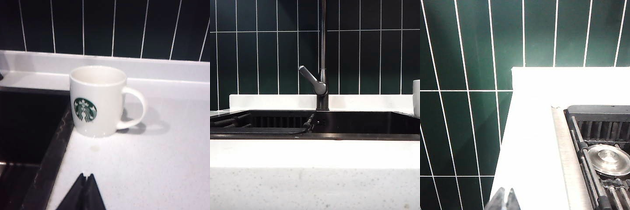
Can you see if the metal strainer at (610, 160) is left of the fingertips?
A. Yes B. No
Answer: B
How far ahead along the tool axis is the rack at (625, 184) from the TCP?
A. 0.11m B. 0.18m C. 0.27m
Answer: B
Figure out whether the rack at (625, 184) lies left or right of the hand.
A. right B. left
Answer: A
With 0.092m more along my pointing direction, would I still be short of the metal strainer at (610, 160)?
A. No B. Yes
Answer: B
